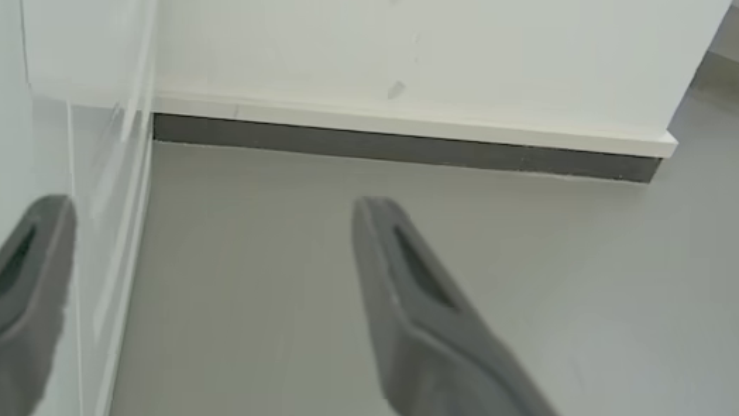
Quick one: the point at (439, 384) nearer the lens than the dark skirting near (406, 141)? Yep
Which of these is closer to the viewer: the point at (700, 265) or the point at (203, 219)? point at (203, 219)
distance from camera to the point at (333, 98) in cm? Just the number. 92.7
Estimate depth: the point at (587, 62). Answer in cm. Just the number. 94.4
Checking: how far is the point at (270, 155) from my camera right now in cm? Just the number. 95.1
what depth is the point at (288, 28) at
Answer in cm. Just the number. 85.7
